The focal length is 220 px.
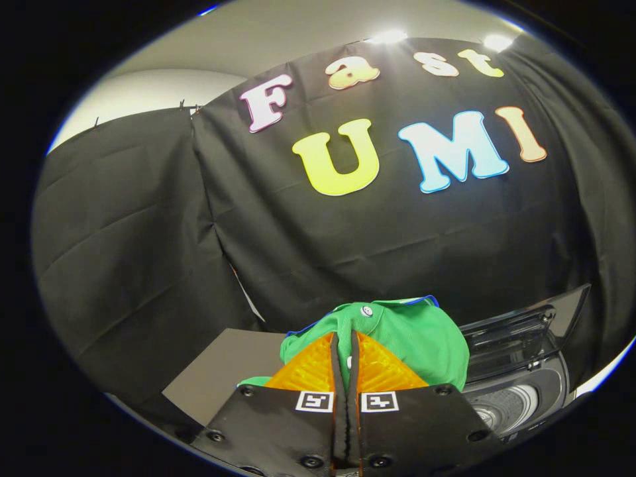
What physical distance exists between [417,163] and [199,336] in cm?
110.0

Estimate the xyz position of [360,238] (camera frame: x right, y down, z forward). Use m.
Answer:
(0.156, 0.001, 0.798)

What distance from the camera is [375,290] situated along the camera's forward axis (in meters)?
0.815

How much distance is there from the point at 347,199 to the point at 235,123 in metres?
0.693

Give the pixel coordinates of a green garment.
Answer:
(417, 338)

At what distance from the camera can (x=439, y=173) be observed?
650 millimetres

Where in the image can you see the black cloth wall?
[152,252]

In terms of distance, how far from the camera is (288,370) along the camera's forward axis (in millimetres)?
87

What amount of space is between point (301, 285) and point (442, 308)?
602 mm

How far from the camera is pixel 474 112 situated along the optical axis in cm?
52.7

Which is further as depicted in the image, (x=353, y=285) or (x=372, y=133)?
(x=353, y=285)

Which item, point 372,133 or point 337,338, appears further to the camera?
point 372,133

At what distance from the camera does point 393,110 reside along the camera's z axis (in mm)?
665

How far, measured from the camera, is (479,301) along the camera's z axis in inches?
26.44

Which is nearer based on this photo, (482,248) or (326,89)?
(482,248)

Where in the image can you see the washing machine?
[516, 397]

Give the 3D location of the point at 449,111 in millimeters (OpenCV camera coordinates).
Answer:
(469, -570, 573)

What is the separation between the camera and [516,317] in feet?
0.657

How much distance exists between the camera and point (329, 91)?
0.734 m

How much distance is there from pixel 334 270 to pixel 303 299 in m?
0.212
